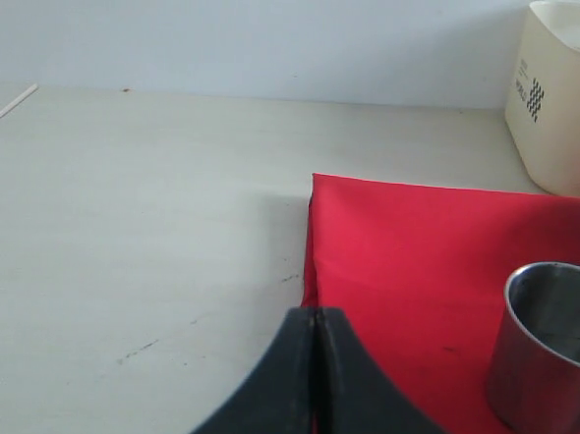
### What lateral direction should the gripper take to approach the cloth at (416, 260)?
right

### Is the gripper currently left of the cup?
Yep.

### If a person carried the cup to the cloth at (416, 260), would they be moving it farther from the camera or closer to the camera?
farther

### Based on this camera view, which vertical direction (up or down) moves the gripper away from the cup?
up

